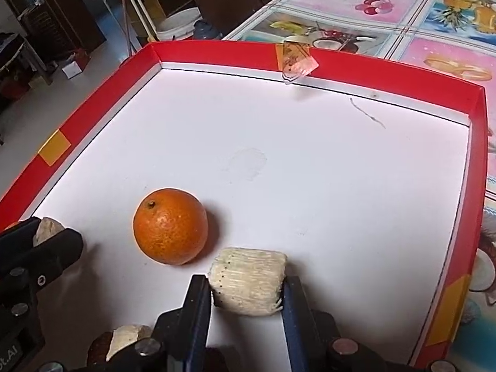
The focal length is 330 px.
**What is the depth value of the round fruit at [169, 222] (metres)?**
0.130 metres

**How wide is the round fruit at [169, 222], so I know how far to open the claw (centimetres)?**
3.2 centimetres

